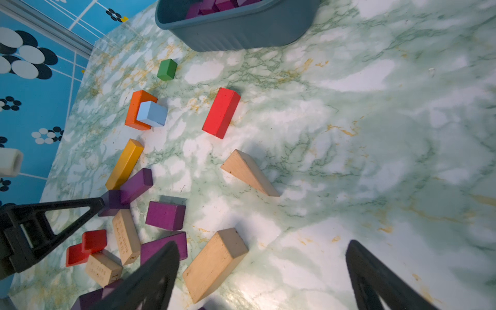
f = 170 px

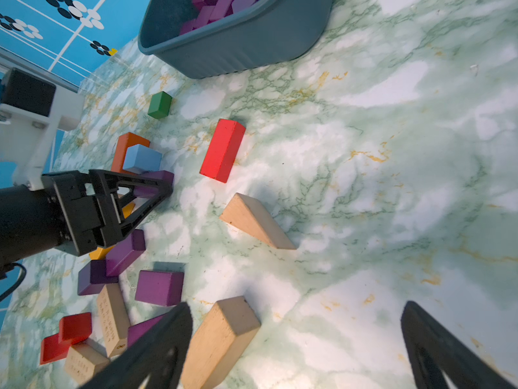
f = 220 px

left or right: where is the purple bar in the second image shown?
left
